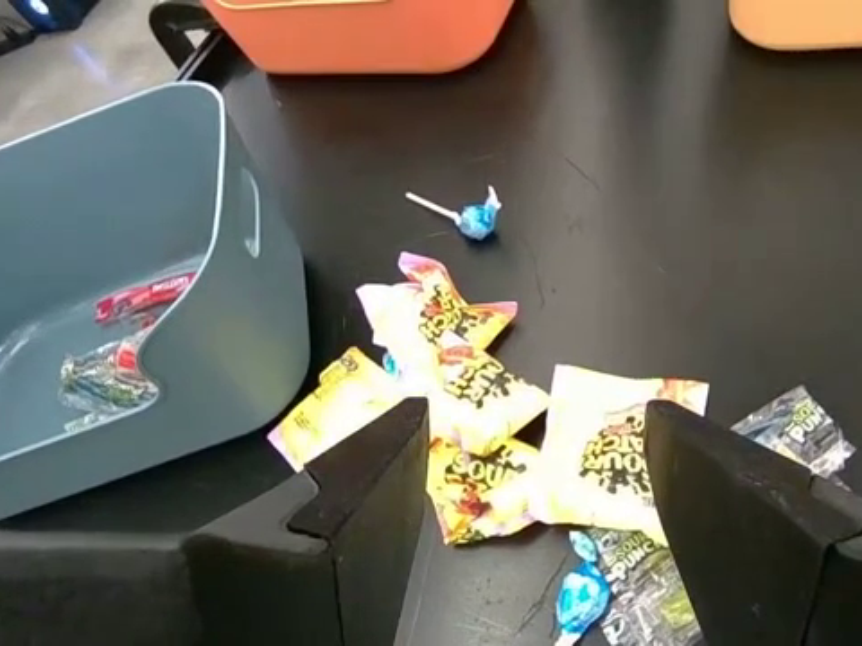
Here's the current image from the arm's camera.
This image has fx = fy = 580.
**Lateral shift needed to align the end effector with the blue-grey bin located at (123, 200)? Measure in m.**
With respect to the gripper tips, the lateral displacement of the blue-grey bin located at (123, 200) is 0.247 m left.

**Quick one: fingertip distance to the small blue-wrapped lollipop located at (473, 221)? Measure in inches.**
The distance from the fingertips to the small blue-wrapped lollipop located at (473, 221) is 10.6 in.

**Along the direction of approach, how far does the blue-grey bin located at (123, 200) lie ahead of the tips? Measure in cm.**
For the fingertips to be even with the blue-grey bin located at (123, 200), the arm must advance 28.5 cm.

